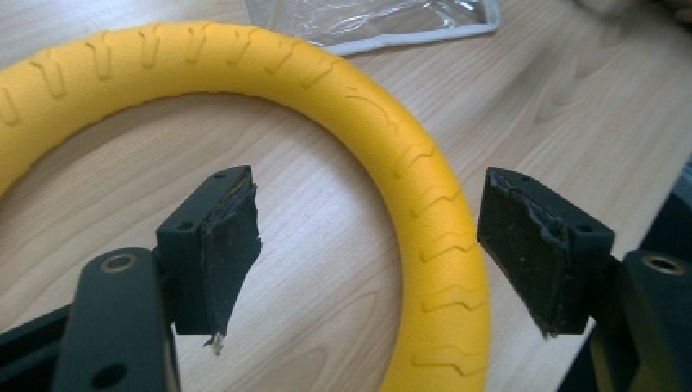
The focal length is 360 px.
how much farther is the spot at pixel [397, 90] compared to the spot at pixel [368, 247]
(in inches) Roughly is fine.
2 inches
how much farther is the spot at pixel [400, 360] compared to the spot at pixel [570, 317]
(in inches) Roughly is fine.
3 inches
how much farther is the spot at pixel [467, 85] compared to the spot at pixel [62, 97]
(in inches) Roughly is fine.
3 inches
